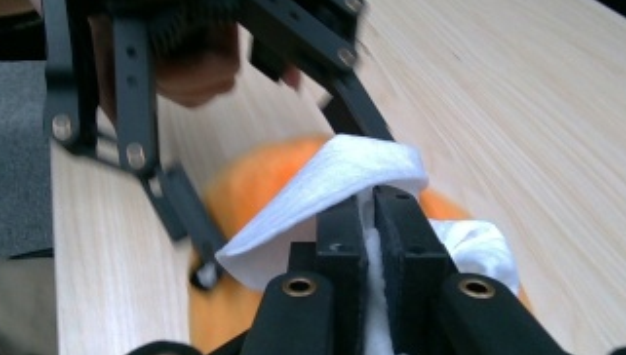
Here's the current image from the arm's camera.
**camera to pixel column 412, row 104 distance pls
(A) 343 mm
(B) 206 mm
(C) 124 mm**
(A)

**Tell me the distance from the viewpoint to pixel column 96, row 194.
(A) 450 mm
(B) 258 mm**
(B)

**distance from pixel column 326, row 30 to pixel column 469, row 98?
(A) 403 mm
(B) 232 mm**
(B)

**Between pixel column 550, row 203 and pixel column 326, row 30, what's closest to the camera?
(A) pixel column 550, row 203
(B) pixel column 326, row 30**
(B)

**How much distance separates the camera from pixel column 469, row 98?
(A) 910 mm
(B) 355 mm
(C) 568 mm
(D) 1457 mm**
(B)

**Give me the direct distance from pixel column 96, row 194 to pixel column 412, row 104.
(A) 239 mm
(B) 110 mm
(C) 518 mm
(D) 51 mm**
(A)

